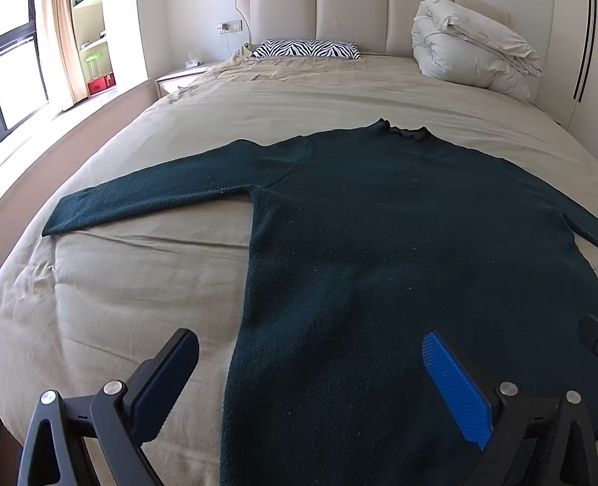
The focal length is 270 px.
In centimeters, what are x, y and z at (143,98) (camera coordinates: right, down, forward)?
(-107.8, -99.4, 145.8)

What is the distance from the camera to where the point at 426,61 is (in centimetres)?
105.2

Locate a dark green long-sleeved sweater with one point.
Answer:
(397, 245)

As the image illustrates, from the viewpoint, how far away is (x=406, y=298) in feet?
0.709

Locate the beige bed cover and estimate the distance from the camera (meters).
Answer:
(130,298), 0.231 meters

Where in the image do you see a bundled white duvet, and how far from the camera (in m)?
(473,48), 0.825 m

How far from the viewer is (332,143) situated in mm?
422

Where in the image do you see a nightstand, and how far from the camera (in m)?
[179,77], 1.455 m

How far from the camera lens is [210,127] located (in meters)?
0.519

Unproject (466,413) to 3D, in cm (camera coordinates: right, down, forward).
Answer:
(5.3, 5.4, 6.2)

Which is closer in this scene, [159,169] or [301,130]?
[159,169]

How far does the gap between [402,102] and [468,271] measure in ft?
2.000

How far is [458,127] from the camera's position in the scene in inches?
21.43

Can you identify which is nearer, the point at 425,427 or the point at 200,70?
the point at 425,427

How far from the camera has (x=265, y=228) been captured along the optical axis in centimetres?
28.5

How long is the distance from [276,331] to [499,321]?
20.0cm

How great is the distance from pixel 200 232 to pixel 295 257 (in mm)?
121

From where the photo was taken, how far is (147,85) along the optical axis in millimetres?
1463

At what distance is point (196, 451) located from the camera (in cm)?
15.0

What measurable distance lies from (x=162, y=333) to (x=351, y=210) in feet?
0.767

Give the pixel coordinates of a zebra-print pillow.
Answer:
(306, 48)

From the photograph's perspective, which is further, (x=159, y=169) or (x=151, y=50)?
(x=151, y=50)
